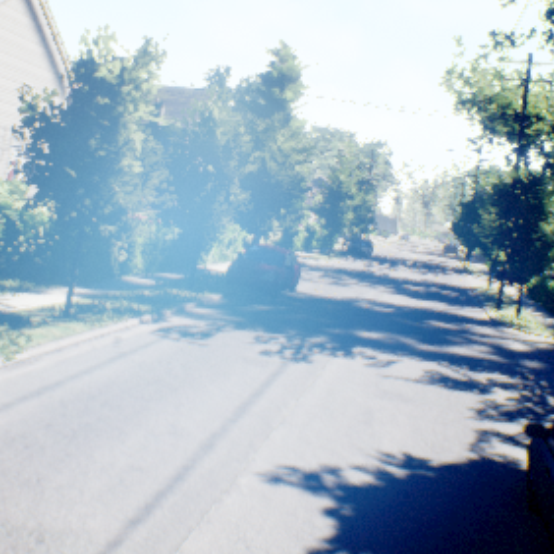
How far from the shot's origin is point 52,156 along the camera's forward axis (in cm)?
1265

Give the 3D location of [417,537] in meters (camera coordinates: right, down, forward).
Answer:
(1.42, 2.64, 7.49)

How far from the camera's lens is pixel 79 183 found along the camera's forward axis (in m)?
13.3

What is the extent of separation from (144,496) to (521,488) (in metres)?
5.28

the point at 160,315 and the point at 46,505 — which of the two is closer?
the point at 46,505

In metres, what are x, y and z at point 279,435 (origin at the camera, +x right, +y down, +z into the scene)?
(-0.02, 2.15, 9.63)

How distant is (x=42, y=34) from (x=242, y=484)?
2967 cm

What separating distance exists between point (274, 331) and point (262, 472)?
883 cm

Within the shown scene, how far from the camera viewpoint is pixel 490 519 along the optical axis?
832 cm

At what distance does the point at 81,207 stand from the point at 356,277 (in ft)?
78.5

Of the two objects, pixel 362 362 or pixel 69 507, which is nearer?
pixel 69 507

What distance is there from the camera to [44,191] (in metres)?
12.0

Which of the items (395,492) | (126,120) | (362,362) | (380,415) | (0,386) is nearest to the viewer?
(395,492)

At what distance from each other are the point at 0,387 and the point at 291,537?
16.0ft

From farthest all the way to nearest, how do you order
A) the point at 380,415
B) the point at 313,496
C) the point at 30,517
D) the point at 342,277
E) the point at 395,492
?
the point at 342,277 > the point at 380,415 > the point at 395,492 > the point at 313,496 > the point at 30,517

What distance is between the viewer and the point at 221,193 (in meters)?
19.4

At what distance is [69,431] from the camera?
27.2ft

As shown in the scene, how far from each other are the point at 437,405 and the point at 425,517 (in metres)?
5.01

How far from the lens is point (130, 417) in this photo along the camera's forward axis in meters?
9.15

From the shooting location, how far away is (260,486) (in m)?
7.88

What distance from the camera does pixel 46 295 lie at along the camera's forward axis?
51.7ft

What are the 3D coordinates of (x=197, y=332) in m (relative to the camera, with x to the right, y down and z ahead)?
(-1.94, 1.21, 15.21)

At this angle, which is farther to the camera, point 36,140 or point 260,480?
point 36,140
